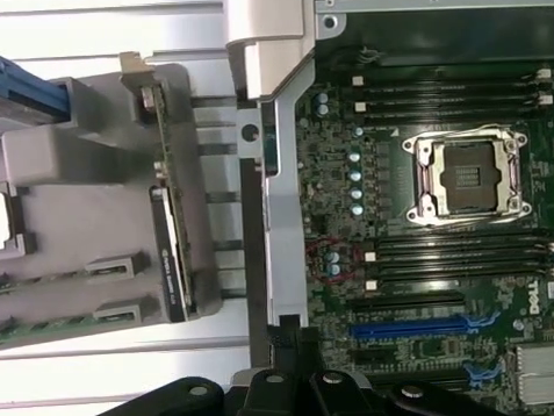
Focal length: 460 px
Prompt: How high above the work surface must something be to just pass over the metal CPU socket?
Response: 2.2 cm

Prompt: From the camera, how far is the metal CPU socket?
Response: 36.2 cm

